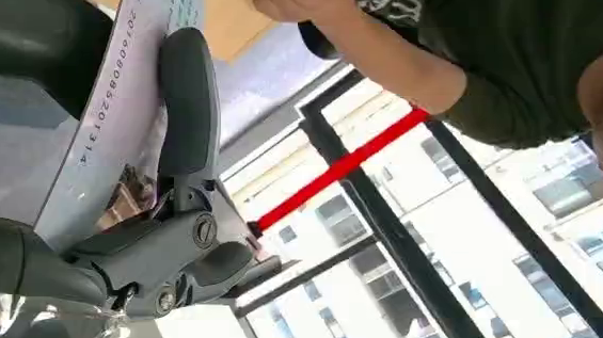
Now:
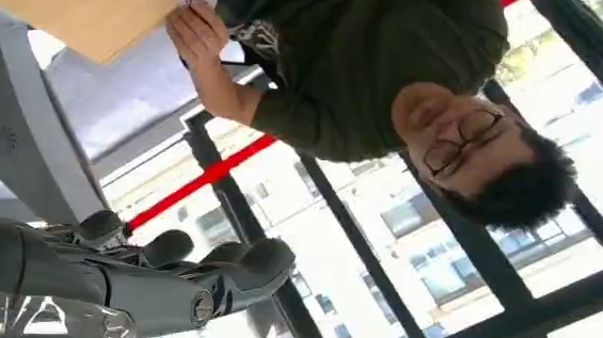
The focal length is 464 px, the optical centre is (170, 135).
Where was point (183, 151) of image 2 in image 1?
[299, 140]
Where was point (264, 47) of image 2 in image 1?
[399, 17]
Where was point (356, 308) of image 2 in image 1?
[513, 298]
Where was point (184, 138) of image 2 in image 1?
[299, 126]
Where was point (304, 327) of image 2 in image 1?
[454, 320]
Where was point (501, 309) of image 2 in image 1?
out of view
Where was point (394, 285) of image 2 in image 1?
[568, 270]
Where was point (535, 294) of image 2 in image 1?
out of view
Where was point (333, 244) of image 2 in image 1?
[480, 228]
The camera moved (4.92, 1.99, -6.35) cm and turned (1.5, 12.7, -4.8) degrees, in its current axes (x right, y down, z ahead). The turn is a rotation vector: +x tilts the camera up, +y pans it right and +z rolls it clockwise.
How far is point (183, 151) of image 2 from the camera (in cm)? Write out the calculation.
Same point in image 1: (299, 140)
Lens distortion: small
Without the rotation = (299, 140) rotated by (-1.5, -12.7, 4.8) degrees = (192, 158)
Disparity in x = 192 − 183 = 9 px, too small to triangulate
Estimated depth ≈ 367.4 cm
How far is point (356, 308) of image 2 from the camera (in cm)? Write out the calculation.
Same point in image 1: (513, 298)
Lens distortion: small
Without the rotation = (513, 298) rotated by (-1.5, -12.7, 4.8) degrees = (364, 313)
Disparity in x = 364 − 356 = 8 px, too small to triangulate
Estimated depth ≈ 300.8 cm
